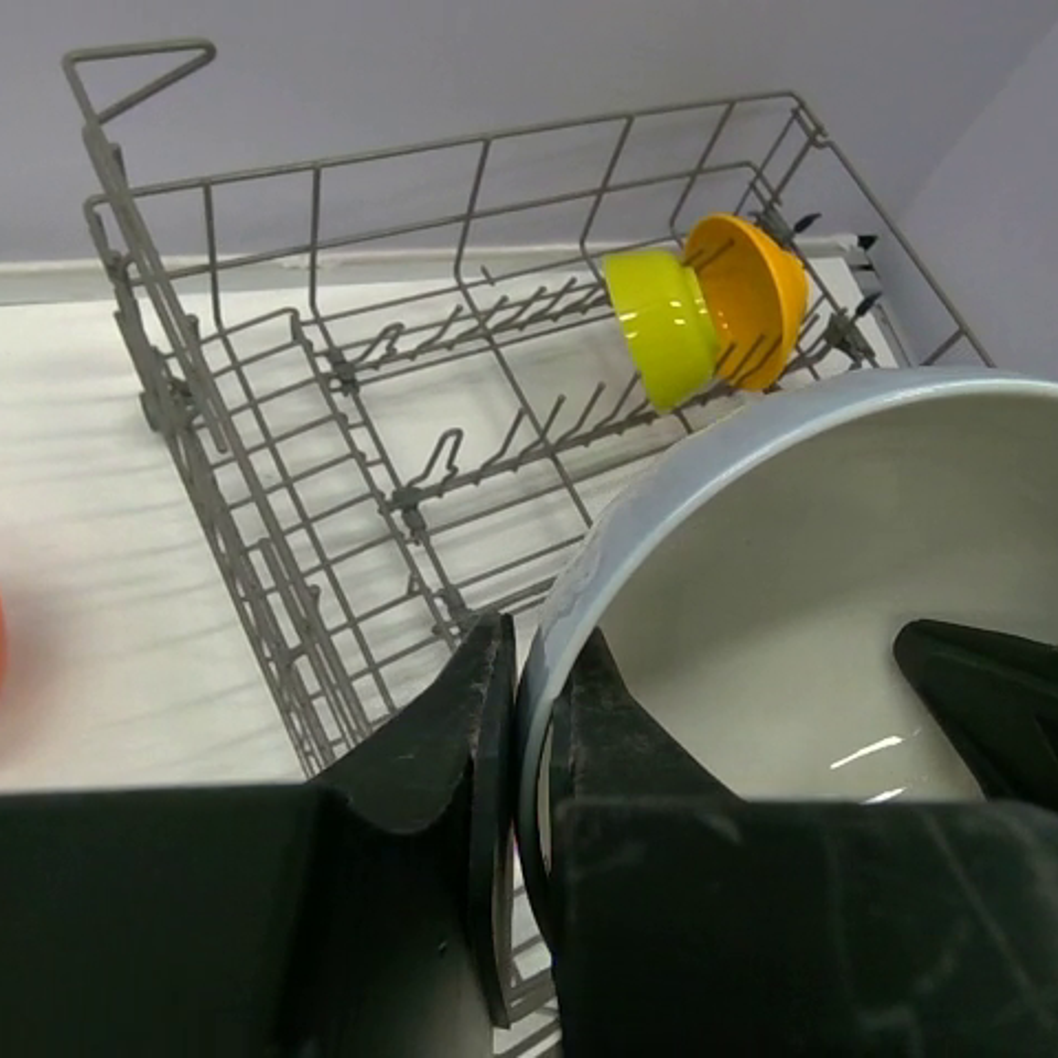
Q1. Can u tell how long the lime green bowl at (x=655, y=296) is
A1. It's about 3.8 inches long.

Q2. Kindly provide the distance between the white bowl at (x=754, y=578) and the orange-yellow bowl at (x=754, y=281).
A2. Roughly 18.1 inches.

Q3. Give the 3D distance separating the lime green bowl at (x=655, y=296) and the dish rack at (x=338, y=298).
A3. roughly 9.1 inches

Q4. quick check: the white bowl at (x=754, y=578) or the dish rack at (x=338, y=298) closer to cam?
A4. The closer one is the white bowl.

